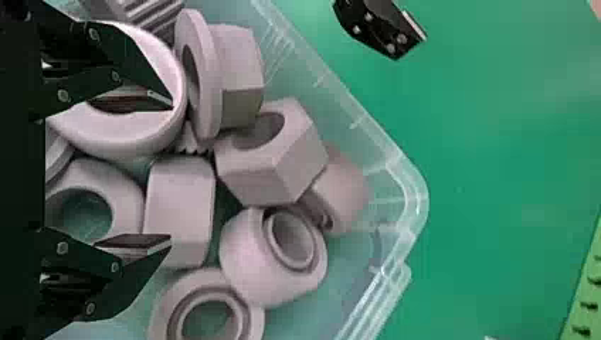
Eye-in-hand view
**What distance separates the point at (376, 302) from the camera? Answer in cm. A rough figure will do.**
Approx. 24 centimetres

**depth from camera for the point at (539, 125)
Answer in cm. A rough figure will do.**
Approx. 60 centimetres

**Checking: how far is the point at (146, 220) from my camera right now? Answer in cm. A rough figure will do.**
Approx. 23 centimetres

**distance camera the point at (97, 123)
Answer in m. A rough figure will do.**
Approx. 0.22 metres

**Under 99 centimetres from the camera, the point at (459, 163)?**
Yes

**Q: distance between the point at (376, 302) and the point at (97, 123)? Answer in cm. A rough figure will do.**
Approx. 25 centimetres

